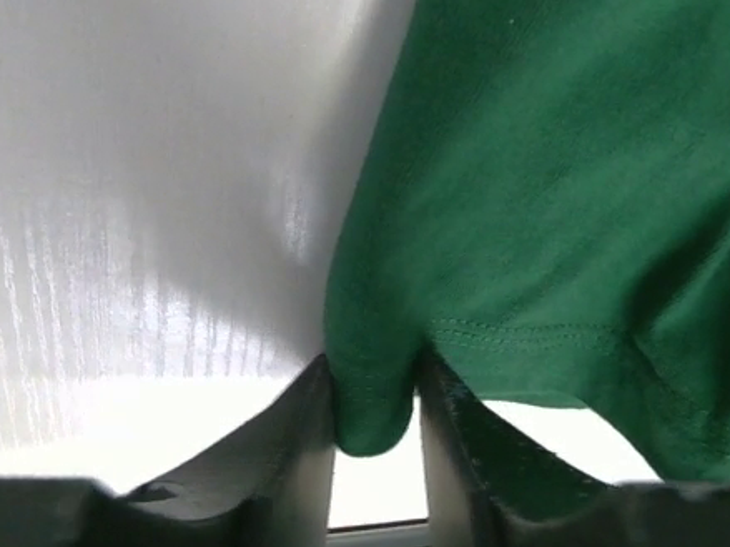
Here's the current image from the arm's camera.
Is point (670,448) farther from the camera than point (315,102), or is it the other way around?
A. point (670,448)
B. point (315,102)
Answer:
A. point (670,448)
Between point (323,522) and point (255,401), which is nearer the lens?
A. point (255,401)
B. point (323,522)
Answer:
B. point (323,522)
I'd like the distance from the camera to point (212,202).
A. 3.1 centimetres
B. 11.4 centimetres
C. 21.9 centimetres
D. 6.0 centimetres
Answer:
B. 11.4 centimetres
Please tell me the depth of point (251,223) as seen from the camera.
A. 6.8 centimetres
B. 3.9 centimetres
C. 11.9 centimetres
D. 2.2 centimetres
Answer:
C. 11.9 centimetres
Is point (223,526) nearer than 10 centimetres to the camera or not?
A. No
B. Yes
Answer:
B. Yes
